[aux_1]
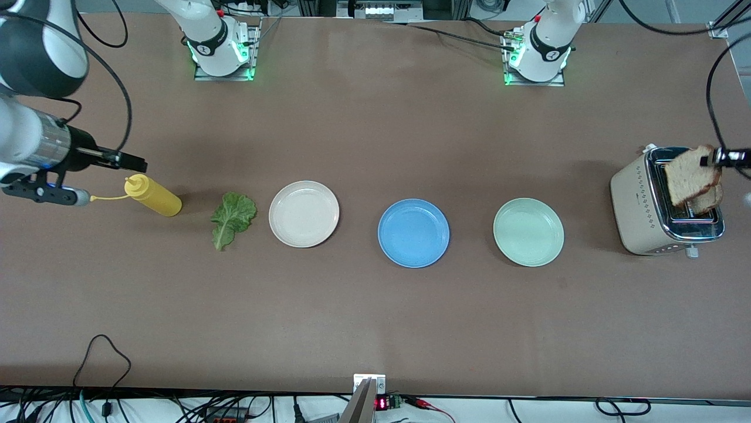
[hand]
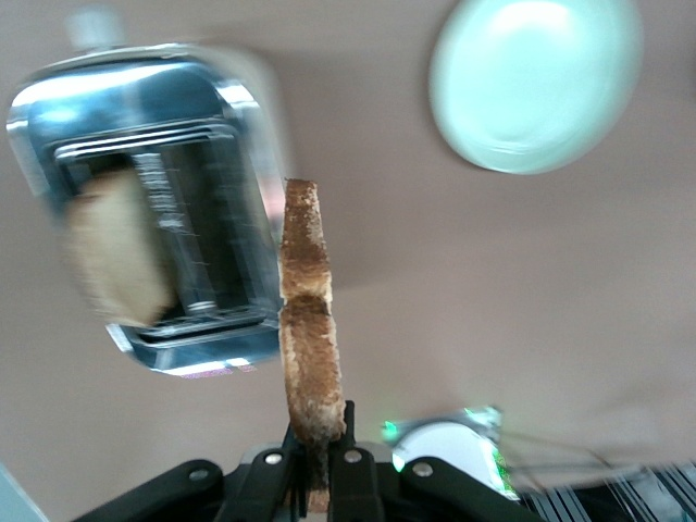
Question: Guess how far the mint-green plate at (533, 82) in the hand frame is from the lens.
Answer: Roughly 44.5 centimeters

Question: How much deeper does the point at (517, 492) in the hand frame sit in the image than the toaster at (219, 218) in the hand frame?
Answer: Roughly 50.8 centimeters

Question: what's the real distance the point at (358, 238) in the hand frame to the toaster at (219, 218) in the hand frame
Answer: Roughly 23.7 centimeters

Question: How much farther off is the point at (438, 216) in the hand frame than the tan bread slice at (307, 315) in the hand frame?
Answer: Roughly 38.3 centimeters

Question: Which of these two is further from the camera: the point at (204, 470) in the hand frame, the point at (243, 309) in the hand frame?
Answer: The point at (243, 309) in the hand frame

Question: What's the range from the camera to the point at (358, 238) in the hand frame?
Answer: Roughly 51.7 centimeters

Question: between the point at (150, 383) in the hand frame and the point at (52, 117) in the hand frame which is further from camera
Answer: The point at (150, 383) in the hand frame

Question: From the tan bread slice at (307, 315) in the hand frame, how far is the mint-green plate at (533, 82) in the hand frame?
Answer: Roughly 43.0 centimeters

